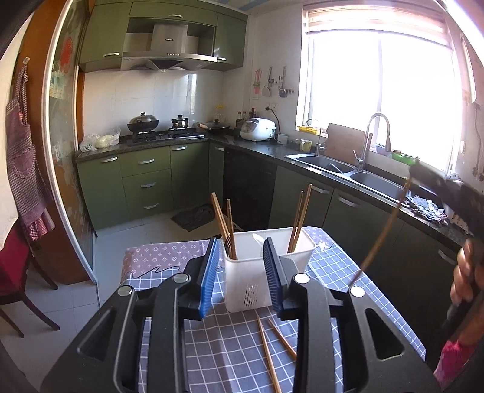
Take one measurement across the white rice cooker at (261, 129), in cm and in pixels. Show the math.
Physical size ≈ 32.7 cm
Endpoints: (240, 129), (275, 129)
Size in pixels = 275 − 240 = 35 px
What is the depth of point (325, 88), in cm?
133.5
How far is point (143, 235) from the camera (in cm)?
155.9
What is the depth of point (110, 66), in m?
1.16
